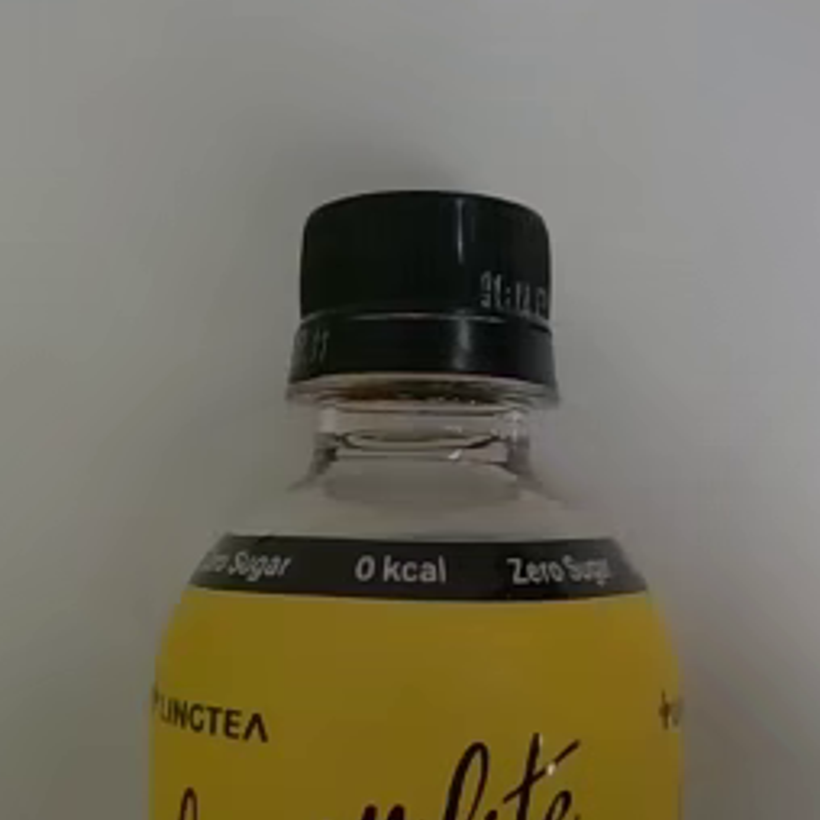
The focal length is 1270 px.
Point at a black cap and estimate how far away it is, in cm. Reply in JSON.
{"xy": [366, 282], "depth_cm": 14.1}
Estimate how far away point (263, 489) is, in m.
0.194
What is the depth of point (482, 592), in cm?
12.8
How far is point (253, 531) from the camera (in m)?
0.140
